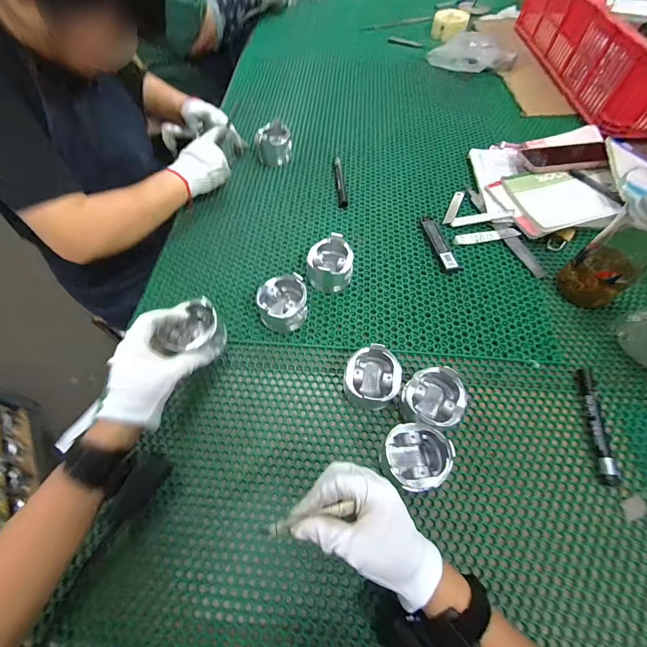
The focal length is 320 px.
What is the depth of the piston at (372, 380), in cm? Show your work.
Opposite edges: (374, 343), (374, 410)
Physical size across the view ~ 8.8 cm
Size in pixels = 410 - 343 = 67 px
Depth = focal length * physical size / size in pixels = 320 * 8.8 / 67 = 42.0 cm
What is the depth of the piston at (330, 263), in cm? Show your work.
Opposite edges: (333, 232), (332, 294)
Physical size across the view ~ 9.9 cm
Size in pixels = sqrt((333 - 332)**2 + (294 - 232)**2) = 62 px
Depth = focal length * physical size / size in pixels = 320 * 9.9 / 62 = 51.1 cm
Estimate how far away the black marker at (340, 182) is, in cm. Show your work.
Opposite edges: (336, 156), (344, 208)
Physical size across the view ~ 10.5 cm
Size in pixels = sqrt((344 - 336)**2 + (208 - 156)**2) = 53 px
Depth = focal length * physical size / size in pixels = 320 * 10.5 / 53 = 63.4 cm
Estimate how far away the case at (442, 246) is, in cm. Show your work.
Opposite edges: (424, 218), (453, 272)
Physical size across the view ~ 10.7 cm
Size in pixels = sqrt((453 - 424)**2 + (272 - 218)**2) = 61 px
Depth = focal length * physical size / size in pixels = 320 * 10.7 / 61 = 56.1 cm
